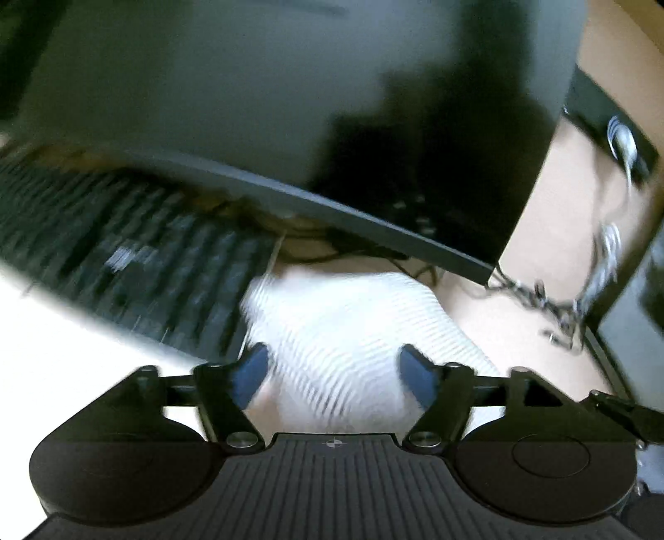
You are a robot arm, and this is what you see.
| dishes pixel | no dishes visible |
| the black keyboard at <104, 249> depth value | 19 cm |
